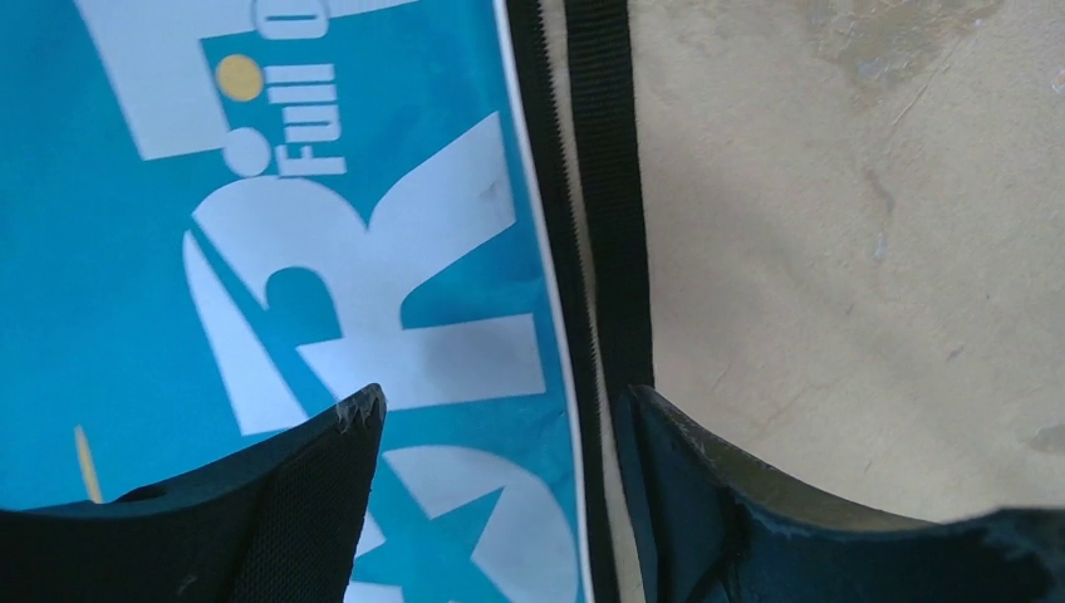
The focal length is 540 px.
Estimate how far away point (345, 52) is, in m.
0.145
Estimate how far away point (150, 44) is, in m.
0.142
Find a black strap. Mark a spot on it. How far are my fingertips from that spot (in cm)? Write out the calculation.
Where the fingertips would meet: at (512, 398), depth ≈ 14.8 cm
Black strap: at (624, 189), depth ≈ 17.0 cm
Forward = object depth − fingertip depth = 17.0 − 14.8 = 2.2 cm
Right of the fingertips ≈ 3.4 cm
Down from the fingertips ≈ -6.2 cm
Total distance = √(forward² + right² + down²) = √(2.2² + 3.4² + (-6.2)²) = 7.4 cm
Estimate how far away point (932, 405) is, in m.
0.198
